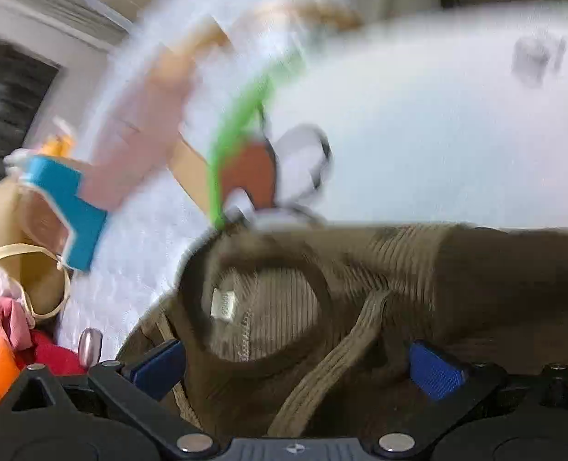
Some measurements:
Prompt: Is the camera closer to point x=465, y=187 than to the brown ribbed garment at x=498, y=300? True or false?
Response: False

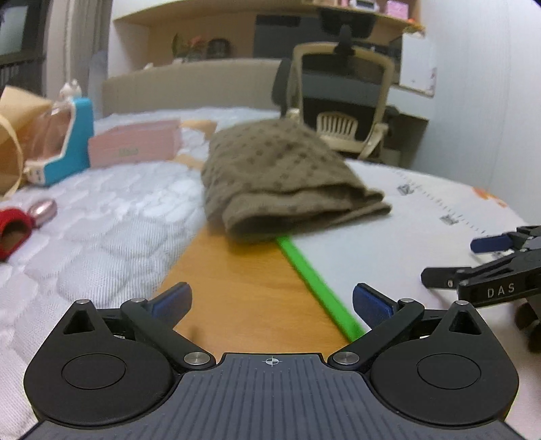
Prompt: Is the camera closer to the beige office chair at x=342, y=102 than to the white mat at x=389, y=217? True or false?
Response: False

